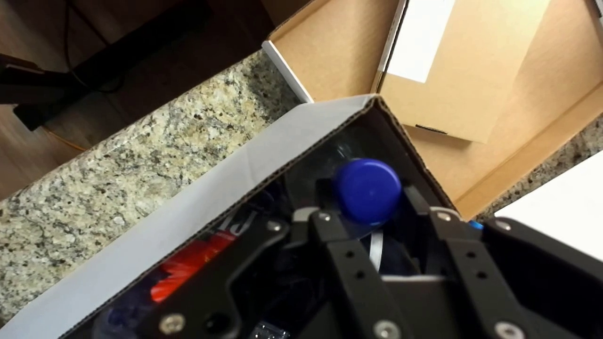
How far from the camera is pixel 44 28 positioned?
1.089 m

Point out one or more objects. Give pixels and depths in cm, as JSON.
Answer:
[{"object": "counter", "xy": [142, 160], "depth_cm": 39.6}]

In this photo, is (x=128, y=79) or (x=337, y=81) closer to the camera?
(x=337, y=81)

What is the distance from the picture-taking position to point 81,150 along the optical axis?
3.829 ft

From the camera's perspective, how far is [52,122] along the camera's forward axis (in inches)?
44.50

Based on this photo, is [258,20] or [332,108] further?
[258,20]

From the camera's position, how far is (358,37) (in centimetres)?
41.2

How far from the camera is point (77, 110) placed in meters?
1.138

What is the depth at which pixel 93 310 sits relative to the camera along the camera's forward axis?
15.9cm

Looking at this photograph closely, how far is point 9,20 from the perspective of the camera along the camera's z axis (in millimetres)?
1068

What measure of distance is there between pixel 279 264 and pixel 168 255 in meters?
0.071

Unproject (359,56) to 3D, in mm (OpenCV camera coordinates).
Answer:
(67, -137, 416)

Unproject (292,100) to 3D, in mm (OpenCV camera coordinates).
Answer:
(-13, -84, 415)

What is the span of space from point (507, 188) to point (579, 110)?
0.158 m

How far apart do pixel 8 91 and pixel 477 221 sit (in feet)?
3.047

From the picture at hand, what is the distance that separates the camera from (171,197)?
1.339ft

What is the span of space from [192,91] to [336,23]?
18.4 centimetres

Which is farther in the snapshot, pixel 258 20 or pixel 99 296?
pixel 258 20
